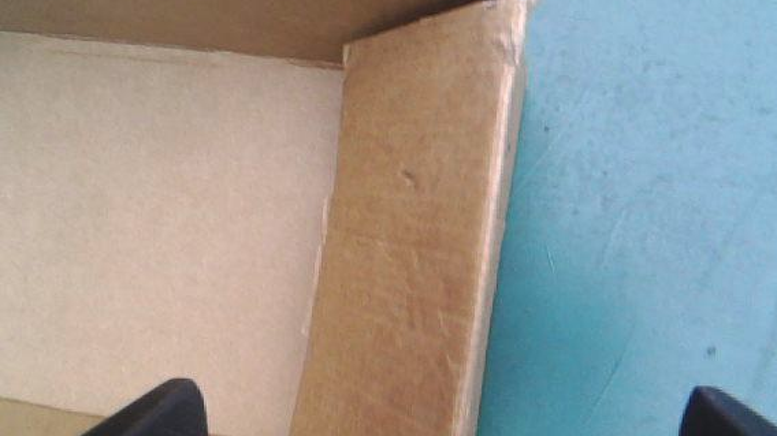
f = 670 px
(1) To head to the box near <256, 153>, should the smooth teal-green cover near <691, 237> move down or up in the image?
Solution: Up.
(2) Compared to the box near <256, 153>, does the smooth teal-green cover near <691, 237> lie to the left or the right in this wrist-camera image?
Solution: Right.
